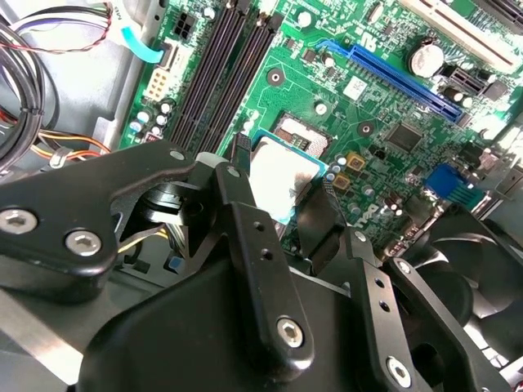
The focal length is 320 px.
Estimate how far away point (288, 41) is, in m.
0.204
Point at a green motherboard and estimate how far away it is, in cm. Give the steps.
Location: (395, 89)
Edges: (162, 20), (483, 147)
Span in pixels = sqrt((483 - 162)^2 + (147 - 20)^2) = 345 px
True span: about 24.0 cm
Depth = focal length * true span / span in pixels = 320 * 24.0 / 345 = 22.3 cm
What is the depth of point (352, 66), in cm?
21.3
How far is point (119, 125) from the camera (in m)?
0.242
